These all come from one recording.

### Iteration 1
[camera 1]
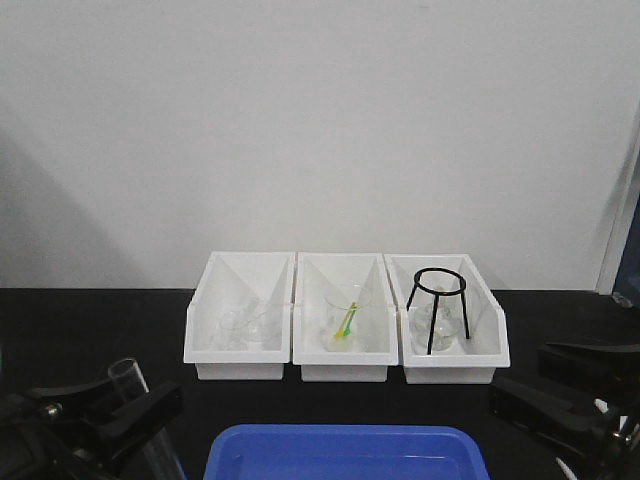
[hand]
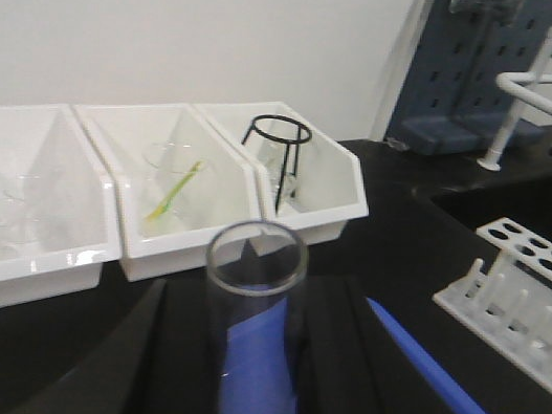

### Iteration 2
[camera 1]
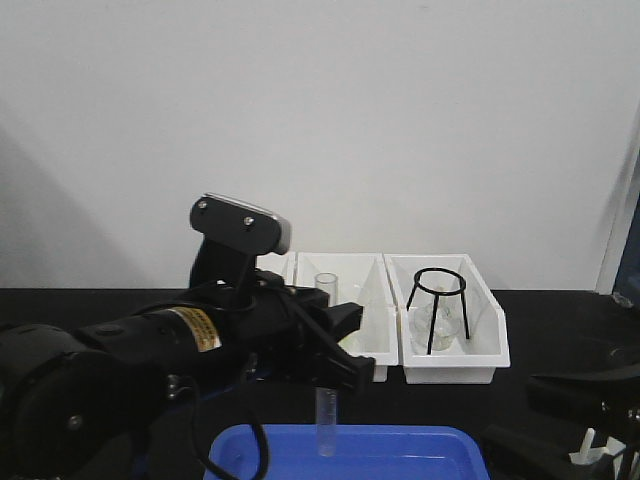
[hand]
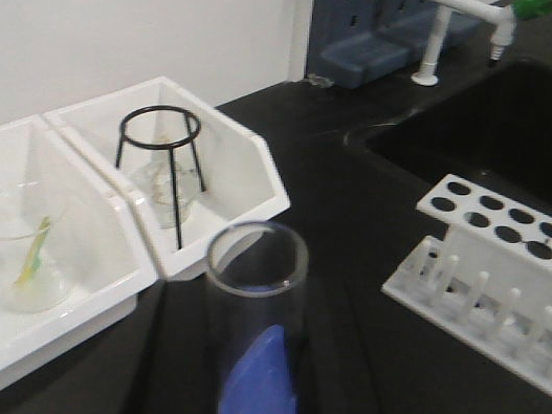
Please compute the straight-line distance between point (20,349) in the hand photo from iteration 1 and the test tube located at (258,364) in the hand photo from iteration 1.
The segment joining point (20,349) in the hand photo from iteration 1 and the test tube located at (258,364) in the hand photo from iteration 1 has a length of 42.3 cm.

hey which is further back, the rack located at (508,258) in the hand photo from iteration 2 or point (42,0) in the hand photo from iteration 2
Comparing the rack located at (508,258) in the hand photo from iteration 2 with point (42,0) in the hand photo from iteration 2, the object at greater depth is point (42,0) in the hand photo from iteration 2.

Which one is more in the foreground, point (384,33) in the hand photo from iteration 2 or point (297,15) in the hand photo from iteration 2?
Comparing point (384,33) in the hand photo from iteration 2 and point (297,15) in the hand photo from iteration 2, the smaller distance from the camera belongs to point (297,15) in the hand photo from iteration 2.

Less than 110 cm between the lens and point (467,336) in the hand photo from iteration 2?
yep

